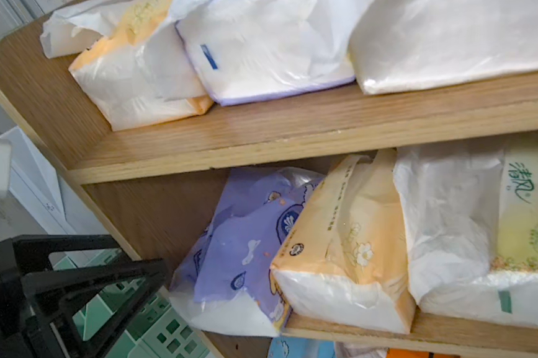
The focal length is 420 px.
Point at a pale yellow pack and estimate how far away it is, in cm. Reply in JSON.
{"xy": [339, 269], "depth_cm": 25.1}
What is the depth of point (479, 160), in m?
0.260
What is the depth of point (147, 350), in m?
0.505
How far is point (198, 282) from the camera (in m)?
0.303
